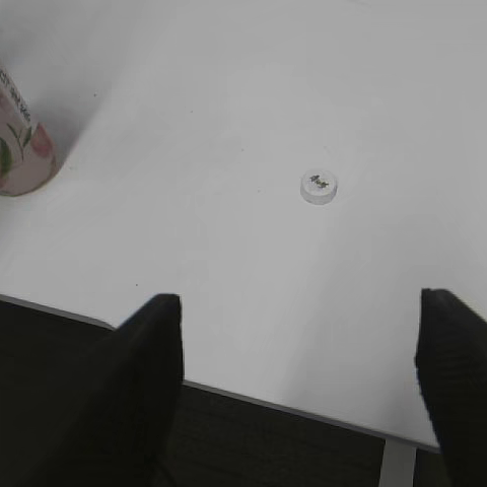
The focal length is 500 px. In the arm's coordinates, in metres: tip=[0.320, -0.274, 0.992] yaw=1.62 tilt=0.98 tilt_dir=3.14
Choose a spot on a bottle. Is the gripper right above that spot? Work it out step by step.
Bottle: pixel (11, 143)
Going straight down, the gripper lands at: (274, 454)
Error right in the picture ≈ -0.200 m
Error up in the picture ≈ 0.210 m
Picture right, in the arm's axes = (cos(yaw), sin(yaw)) = (cos(1.62), sin(1.62)) = (-0.049, 0.999)
Picture up, in the arm's axes = (-sin(yaw), cos(yaw)) = (-0.999, -0.049)
Move = error right × picture right + error up × picture up = -0.200 × (-0.049, 0.999) + 0.210 × (-0.999, -0.049) = (-0.200, -0.210) m
New position = tip + move = (0.320, -0.274) + (-0.200, -0.210) = (0.120, -0.484) m
Length of the move = √((-0.200)² + (-0.210)²) = 0.290 m
Lined up (within 0.02 m)? 0.290 ≥ 0.02, so no
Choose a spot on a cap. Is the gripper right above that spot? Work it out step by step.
Cap: pixel (319, 187)
Going straight down, the gripper lands at: (274, 454)
Error right in the picture ≈ 0.035 m
Error up in the picture ≈ 0.208 m
Picture right, in the arm's axes = (cos(yaw), sin(yaw)) = (cos(1.62), sin(1.62)) = (-0.049, 0.999)
Picture up, in the arm's axes = (-sin(yaw), cos(yaw)) = (-0.999, -0.049)
Move = error right × picture right + error up × picture up = 0.035 × (-0.049, 0.999) + 0.208 × (-0.999, -0.049) = (-0.210, 0.025) m
New position = tip + move = (0.320, -0.274) + (-0.210, 0.025) = (0.110, -0.249) m
Length of the move = √((-0.210)² + 0.025²) = 0.211 m
Lined up (within 0.02 m)? 0.211 ≥ 0.02, so no
